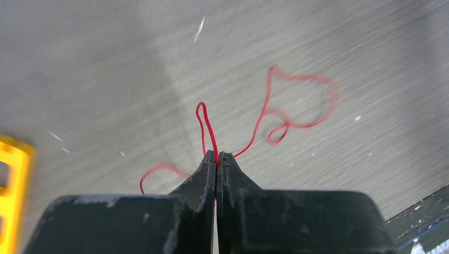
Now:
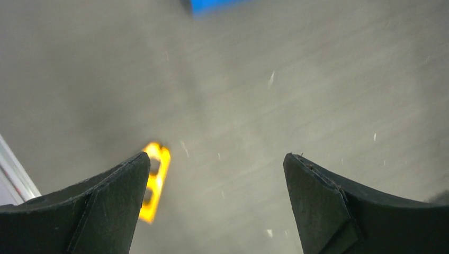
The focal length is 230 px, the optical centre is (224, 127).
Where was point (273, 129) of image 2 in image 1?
[210, 111]
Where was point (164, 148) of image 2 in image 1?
[16, 147]
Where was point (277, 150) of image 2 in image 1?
[218, 142]
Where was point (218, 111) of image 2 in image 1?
[115, 82]
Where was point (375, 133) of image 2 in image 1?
[360, 114]
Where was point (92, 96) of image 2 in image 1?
out of view
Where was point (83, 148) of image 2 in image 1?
out of view
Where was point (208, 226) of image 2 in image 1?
out of view
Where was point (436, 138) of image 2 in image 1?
[438, 120]
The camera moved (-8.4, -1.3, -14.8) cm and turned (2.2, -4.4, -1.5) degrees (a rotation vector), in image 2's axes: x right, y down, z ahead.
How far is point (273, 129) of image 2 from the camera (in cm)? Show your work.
In image 1: (210, 111)
Lens distortion: small
Corrected for the turn = (210, 111) rotated by (-2.2, 4.4, 1.5) degrees = (228, 120)
Shift in x = 228 - 273 = -45 px
Pixels from centre = 228 - 224 = 4 px
Depth = (focal length * move right - pixels from centre * move ahead) / shift = (230 * (-8.4) - 4 * (-14.8)) / (-45) = (-1932 - (-59.2)) / (-45) = -1872.8 / (-45) = 41.6 cm
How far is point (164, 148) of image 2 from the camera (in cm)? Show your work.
In image 1: (16, 147)
Lens distortion: small
Corrected for the turn = (16, 147) rotated by (-2.2, 4.4, 1.5) degrees = (45, 149)
Shift in x = 45 - 164 = -119 px
Pixels from centre = 45 - 224 = -179 px
Depth = (focal length * move right - pixels from centre * move ahead) / shift = (230 * (-8.4) - (-179) * (-14.8)) / (-119) = (-1932 - 2649.2) / (-119) = -4581.2 / (-119) = 38.5 cm
